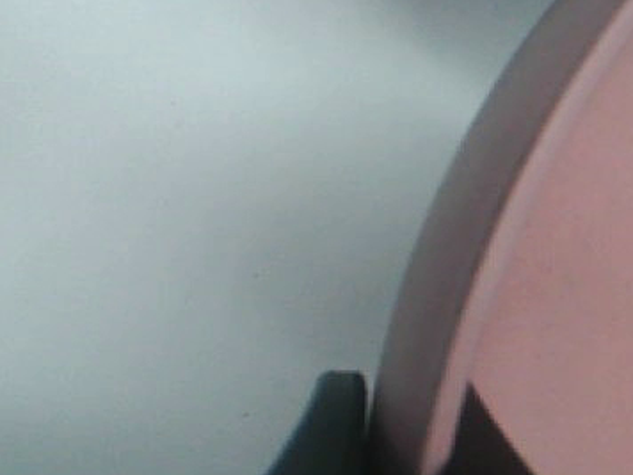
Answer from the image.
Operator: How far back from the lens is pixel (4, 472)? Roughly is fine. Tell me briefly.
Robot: Estimated at 26 cm.
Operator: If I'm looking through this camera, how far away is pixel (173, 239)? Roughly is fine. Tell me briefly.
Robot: Pixel (173, 239) sits about 27 cm away.
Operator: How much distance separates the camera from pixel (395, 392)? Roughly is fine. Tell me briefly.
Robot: It's about 10 cm away.
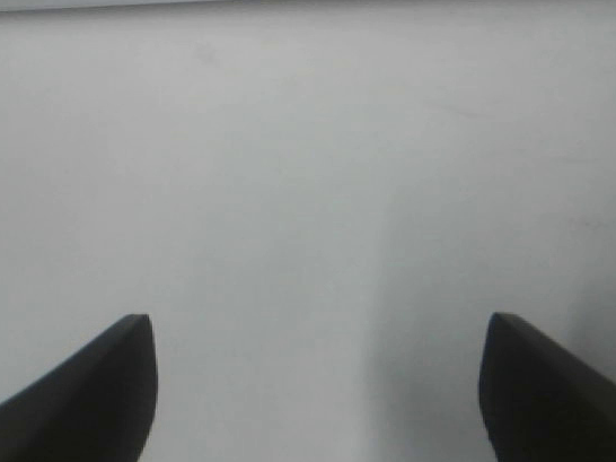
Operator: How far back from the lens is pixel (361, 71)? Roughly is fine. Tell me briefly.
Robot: Estimated at 24 cm.
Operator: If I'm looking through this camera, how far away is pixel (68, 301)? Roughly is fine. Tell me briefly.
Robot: Pixel (68, 301) sits about 26 cm away.
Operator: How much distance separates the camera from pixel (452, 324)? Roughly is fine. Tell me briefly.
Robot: It's about 20 cm away.
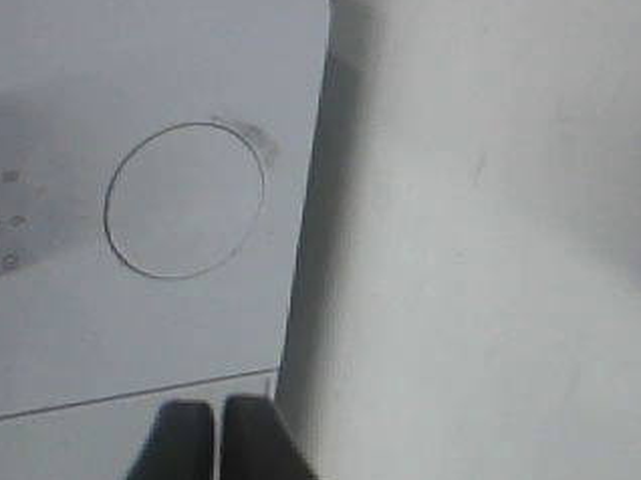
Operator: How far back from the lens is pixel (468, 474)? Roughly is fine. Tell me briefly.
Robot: Estimated at 20 cm.
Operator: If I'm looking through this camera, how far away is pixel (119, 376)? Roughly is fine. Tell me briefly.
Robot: Pixel (119, 376) sits about 22 cm away.
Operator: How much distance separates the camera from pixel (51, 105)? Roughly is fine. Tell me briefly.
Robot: It's about 18 cm away.
